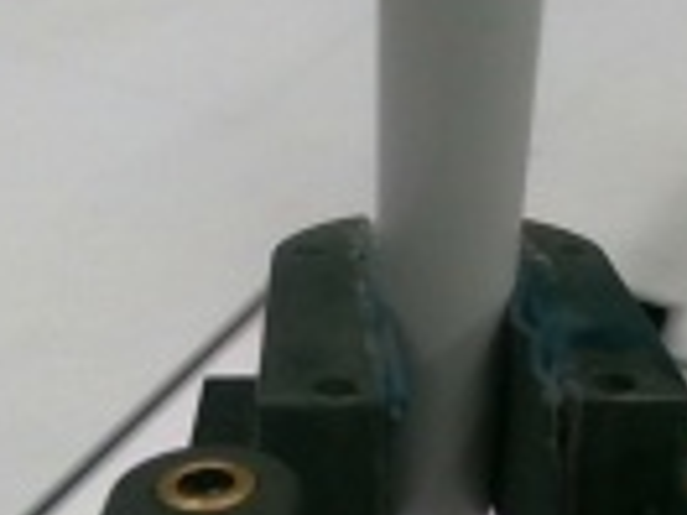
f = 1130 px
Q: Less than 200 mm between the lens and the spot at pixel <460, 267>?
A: Yes
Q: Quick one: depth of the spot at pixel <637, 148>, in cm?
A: Approximately 31.0 cm
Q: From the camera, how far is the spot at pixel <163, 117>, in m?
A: Approximately 0.323 m
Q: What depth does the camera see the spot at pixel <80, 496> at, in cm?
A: Approximately 20.5 cm
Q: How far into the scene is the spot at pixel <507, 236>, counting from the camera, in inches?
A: Approximately 3.6 in
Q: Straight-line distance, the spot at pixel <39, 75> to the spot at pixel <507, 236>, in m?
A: Approximately 0.278 m
